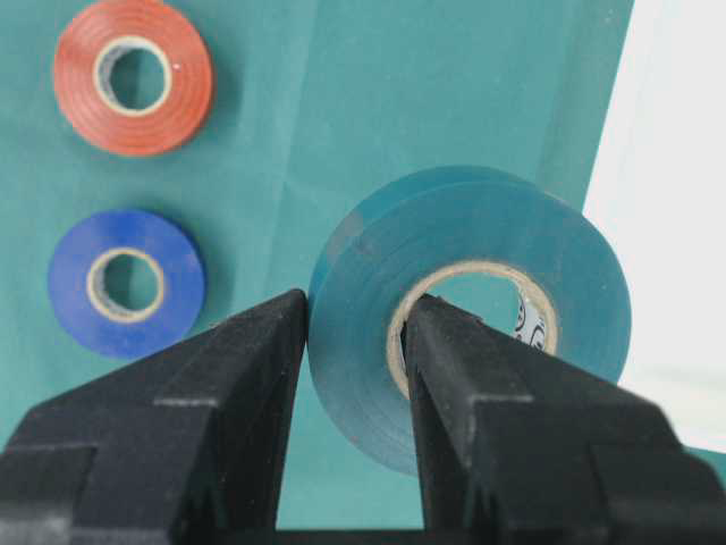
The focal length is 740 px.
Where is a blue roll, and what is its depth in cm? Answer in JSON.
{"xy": [117, 332], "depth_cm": 36.0}
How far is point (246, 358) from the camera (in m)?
0.11
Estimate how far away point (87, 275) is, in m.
0.35
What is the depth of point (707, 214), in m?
0.39
